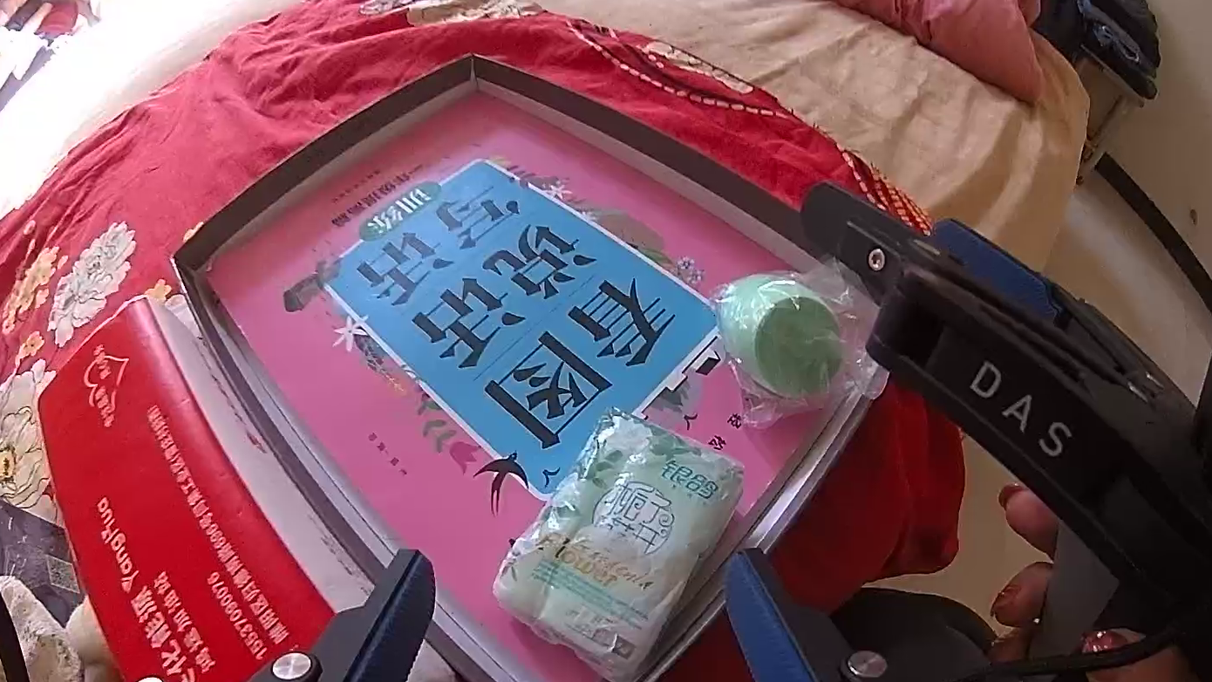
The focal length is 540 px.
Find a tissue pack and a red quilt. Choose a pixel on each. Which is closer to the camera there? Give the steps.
Tissue pack: at (620, 550), depth ~ 15.6 cm
Red quilt: at (284, 52), depth ~ 34.2 cm
Depths: 15.6 < 34.2
Closer to the camera: tissue pack
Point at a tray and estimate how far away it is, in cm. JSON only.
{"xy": [327, 156], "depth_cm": 25.7}
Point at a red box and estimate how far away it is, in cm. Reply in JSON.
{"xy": [180, 506], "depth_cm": 11.1}
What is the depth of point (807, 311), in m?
0.177
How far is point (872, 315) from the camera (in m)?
0.187
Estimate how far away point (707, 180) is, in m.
0.238
